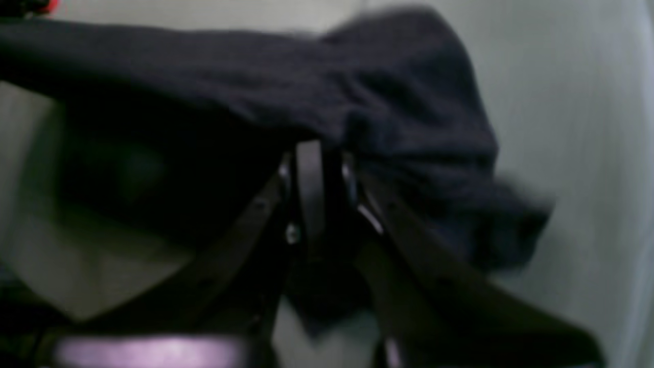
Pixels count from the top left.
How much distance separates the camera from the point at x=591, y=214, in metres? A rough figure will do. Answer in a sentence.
The estimated depth of the point at x=591, y=214 from the camera is 0.17 m.
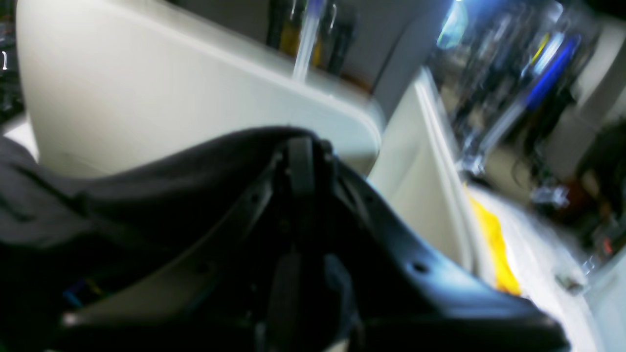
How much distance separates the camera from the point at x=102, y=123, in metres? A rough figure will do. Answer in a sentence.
The estimated depth of the point at x=102, y=123 from the camera is 0.54 m.
